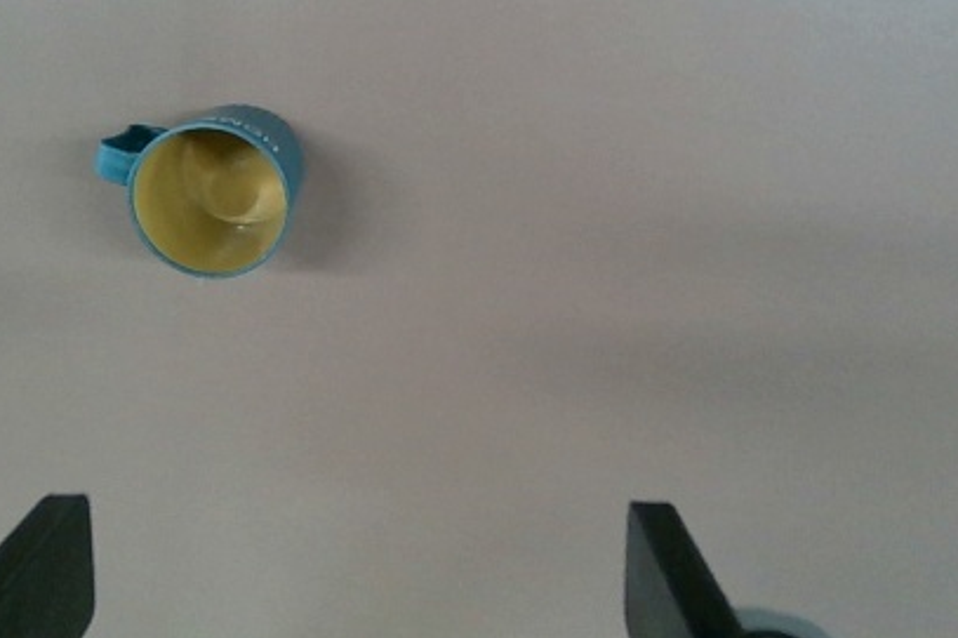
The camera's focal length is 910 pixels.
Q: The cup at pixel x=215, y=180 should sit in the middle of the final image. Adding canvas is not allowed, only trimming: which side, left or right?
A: Right.
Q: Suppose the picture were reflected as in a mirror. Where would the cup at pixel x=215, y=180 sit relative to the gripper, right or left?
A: Right.
